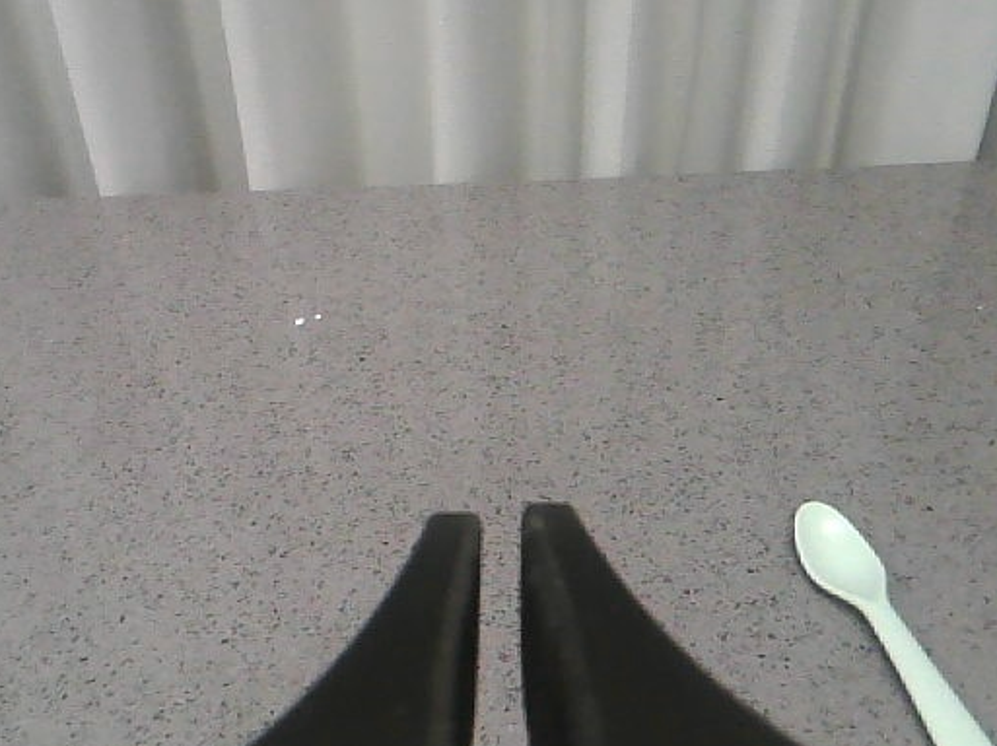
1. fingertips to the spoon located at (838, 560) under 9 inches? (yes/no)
no
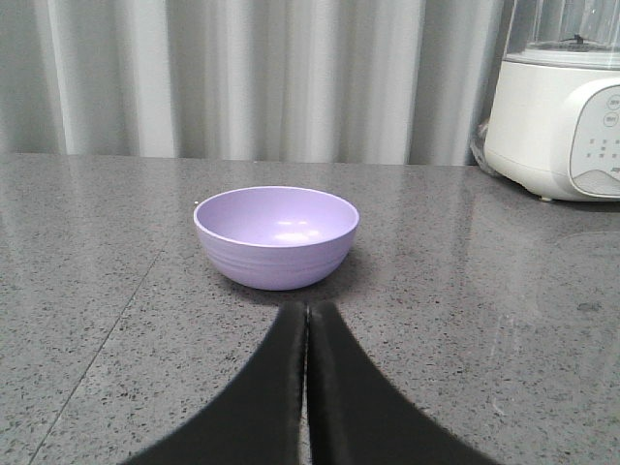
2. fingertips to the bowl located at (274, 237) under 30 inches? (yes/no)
yes
